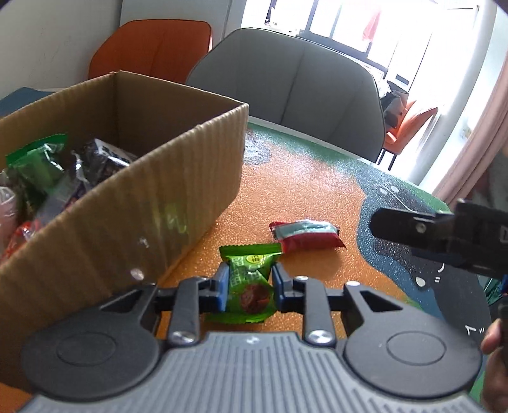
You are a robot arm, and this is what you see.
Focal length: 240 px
Please compute the straight-line distance between the red snack packet near [306, 237] and the green snack packet near [251, 273]. (in inches) Round it. -> Around 3 in, point to point.
Compare the depth of the green snack packet near [251, 273] and the red snack packet near [306, 237]. Which is farther? -> the red snack packet
What does the red snack packet near [306, 237] measure across? (in inches) Round it. -> Around 1 in, I'd say.
